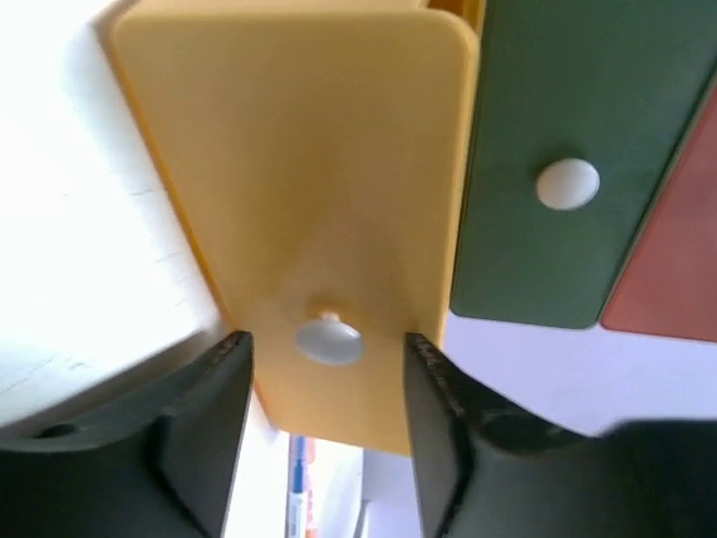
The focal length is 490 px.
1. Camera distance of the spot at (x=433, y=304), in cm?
Around 13.7 cm.
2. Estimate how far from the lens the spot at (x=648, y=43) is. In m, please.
Around 0.156 m.
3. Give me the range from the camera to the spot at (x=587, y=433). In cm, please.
Around 60.1 cm.
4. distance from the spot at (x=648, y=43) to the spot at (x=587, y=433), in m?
Around 0.554 m.
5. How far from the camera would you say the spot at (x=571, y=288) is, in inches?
Around 9.3 in.
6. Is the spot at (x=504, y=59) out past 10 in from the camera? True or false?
False.
